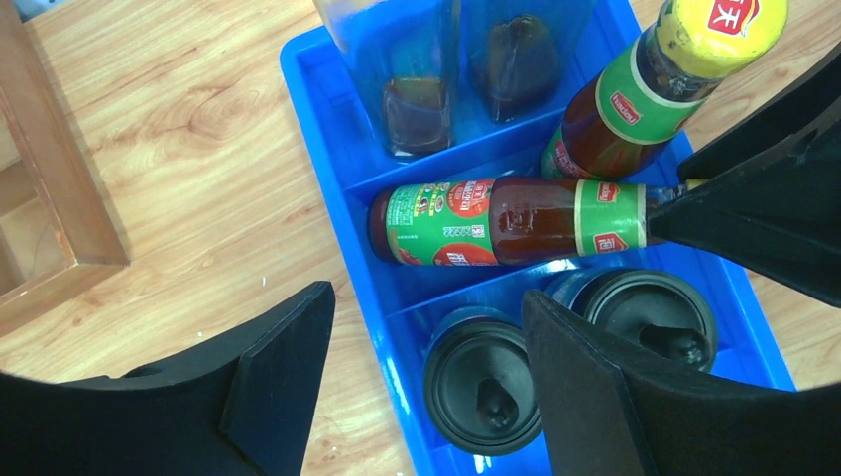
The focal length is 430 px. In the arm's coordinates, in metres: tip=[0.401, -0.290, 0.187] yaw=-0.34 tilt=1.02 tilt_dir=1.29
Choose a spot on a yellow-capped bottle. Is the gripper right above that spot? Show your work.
Yellow-capped bottle: pixel (708, 37)
Going straight down, the gripper lands at: (446, 300)
Offset right in the picture ≈ 0.086 m
Offset up in the picture ≈ 0.079 m
Picture right, in the arm's axes = (cos(yaw), sin(yaw)) = (cos(-0.34), sin(-0.34)) = (0.943, -0.333)
Picture up, in the arm's axes = (-sin(yaw), cos(yaw)) = (0.333, 0.943)
Move = offset right * picture right + offset up * picture up = 0.086 * (0.943, -0.333) + 0.079 * (0.333, 0.943) = (0.107, 0.046) m
New position = tip + move = (0.401, -0.290) + (0.107, 0.046) = (0.508, -0.244) m
Distance to move = sqrt(0.107^2 + 0.046^2) = 0.116 m
Lined up (within 0.02 m)? 0.116 >= 0.02, so no
